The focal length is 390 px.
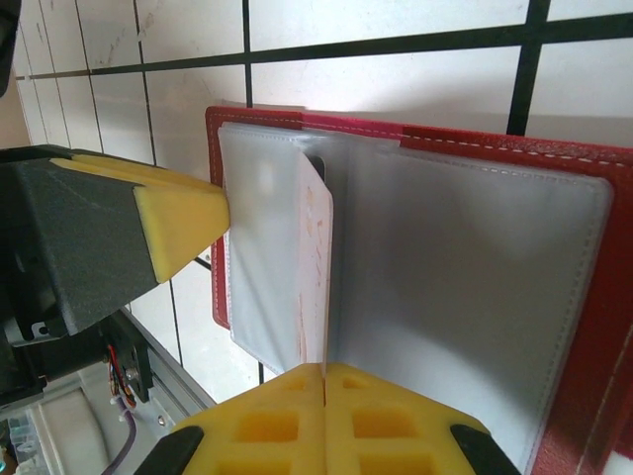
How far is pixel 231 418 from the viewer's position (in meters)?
0.067

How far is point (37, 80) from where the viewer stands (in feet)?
1.314

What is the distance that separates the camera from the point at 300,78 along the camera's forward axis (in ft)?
0.416

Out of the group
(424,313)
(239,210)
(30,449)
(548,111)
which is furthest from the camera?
(30,449)

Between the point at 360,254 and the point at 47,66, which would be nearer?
the point at 360,254

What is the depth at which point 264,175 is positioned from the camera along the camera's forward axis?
0.138 metres

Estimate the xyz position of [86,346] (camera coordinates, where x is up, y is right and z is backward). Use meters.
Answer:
(-0.101, -0.220, -0.371)

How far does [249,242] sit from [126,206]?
0.047m

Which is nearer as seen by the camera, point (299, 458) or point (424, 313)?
point (299, 458)

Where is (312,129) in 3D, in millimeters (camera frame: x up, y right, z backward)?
(36, -1, -124)

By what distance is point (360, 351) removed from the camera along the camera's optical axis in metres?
0.128

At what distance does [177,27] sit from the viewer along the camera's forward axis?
17.5 centimetres

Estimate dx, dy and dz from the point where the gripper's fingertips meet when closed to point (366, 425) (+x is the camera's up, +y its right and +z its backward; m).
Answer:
(0.001, 0.007, 0.022)

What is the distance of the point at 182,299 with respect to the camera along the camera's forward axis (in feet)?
0.820

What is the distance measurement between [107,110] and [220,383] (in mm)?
199

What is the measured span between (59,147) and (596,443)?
0.652ft

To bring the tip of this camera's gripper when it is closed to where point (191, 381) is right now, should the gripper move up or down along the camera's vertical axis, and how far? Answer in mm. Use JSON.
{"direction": "down", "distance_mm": 64}

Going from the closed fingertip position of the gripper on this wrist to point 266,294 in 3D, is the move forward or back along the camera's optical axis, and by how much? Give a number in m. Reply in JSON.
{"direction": "forward", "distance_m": 0.060}

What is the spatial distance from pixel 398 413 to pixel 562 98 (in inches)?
2.69

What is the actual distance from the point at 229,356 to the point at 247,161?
0.397 feet

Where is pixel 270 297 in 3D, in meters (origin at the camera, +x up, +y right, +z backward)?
(-0.021, -0.018, -0.151)

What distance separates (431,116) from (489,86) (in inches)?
0.59

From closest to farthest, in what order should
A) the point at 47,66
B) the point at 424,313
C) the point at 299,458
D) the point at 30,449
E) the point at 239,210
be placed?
the point at 299,458 → the point at 424,313 → the point at 239,210 → the point at 47,66 → the point at 30,449

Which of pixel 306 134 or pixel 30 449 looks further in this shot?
pixel 30 449

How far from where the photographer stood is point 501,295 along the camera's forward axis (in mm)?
90

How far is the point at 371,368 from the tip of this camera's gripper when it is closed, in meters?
0.037

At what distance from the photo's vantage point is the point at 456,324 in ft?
0.328
